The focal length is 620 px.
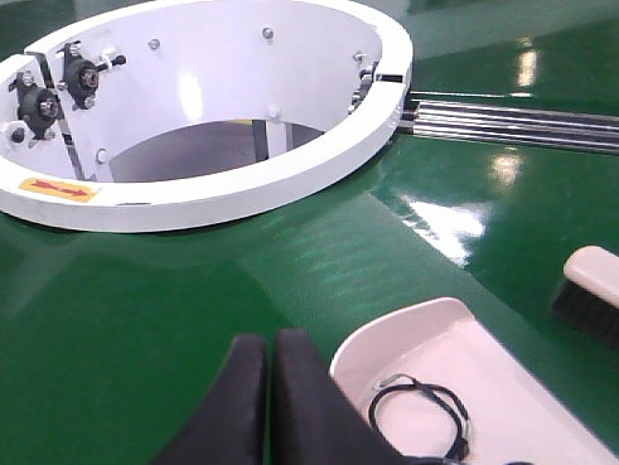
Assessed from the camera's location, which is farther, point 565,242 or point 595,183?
point 595,183

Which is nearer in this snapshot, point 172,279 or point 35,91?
point 172,279

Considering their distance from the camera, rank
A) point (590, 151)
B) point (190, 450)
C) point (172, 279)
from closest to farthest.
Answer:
point (190, 450) → point (172, 279) → point (590, 151)

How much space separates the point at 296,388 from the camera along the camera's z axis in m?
0.094

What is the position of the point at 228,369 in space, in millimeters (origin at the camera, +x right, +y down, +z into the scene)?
(-14, 24, 107)

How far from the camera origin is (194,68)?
3.586 ft

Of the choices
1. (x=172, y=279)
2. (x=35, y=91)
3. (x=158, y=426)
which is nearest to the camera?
(x=158, y=426)

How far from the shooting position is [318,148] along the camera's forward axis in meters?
0.627

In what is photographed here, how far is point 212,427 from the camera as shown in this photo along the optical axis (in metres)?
0.082

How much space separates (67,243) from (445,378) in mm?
365

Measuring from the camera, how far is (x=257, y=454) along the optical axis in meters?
0.076

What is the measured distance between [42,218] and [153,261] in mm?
133

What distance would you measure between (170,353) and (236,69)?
29.09 inches

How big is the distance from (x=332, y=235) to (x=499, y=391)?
0.678 ft

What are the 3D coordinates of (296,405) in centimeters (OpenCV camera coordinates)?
(-0.2, 2.5, 9.0)

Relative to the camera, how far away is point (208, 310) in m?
0.506

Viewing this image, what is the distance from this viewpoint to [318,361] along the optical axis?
0.104 meters

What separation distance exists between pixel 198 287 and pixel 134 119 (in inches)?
25.38

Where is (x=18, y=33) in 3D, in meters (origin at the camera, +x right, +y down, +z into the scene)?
(-0.531, -0.364, 1.104)

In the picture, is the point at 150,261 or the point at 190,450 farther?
the point at 150,261

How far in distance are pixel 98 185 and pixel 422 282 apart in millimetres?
316

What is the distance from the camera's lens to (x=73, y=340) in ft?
1.592

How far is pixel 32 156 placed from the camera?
2.832 ft
